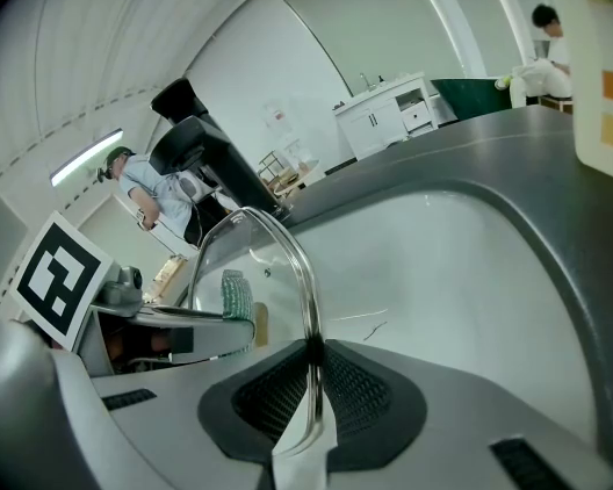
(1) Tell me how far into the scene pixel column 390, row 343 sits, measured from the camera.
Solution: 16.0 cm
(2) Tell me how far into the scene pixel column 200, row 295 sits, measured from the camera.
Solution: 30.1 cm
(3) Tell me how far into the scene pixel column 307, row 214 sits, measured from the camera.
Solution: 18.5 cm
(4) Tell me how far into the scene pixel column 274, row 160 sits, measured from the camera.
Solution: 243.1 cm
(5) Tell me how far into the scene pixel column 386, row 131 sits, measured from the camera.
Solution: 156.6 cm
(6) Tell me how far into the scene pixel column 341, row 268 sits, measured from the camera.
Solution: 18.2 cm
